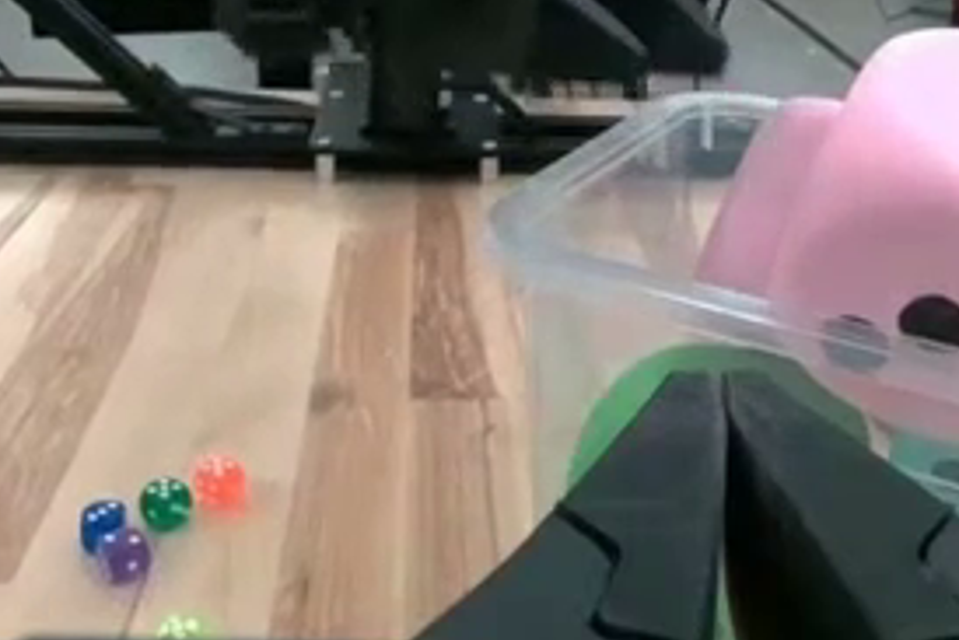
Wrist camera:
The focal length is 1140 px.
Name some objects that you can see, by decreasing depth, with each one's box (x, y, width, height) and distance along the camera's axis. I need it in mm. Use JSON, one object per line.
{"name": "small orange die", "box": [192, 455, 56, 59], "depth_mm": 433}
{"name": "small green die", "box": [140, 476, 52, 56], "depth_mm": 414}
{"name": "small purple die", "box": [98, 528, 56, 56], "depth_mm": 387}

